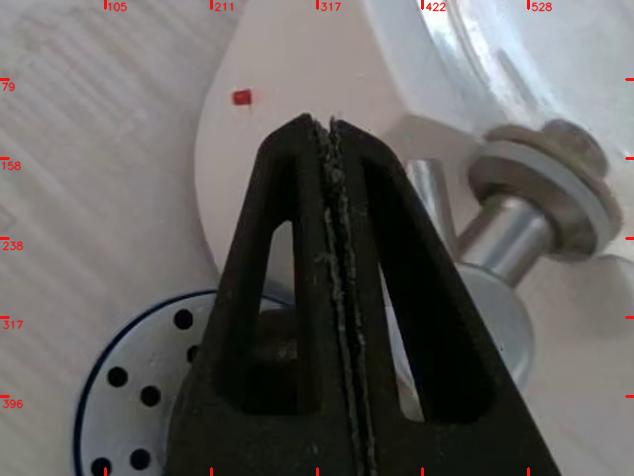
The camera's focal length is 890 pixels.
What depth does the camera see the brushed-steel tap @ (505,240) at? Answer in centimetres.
18.1 centimetres

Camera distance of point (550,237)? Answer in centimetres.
18.4 centimetres

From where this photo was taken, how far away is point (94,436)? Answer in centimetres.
34.5 centimetres

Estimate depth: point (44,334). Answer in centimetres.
39.6 centimetres

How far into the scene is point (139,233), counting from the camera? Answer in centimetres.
40.9 centimetres

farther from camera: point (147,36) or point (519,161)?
point (147,36)

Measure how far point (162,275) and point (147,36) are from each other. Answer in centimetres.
11.9 centimetres

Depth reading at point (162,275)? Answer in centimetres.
40.9 centimetres

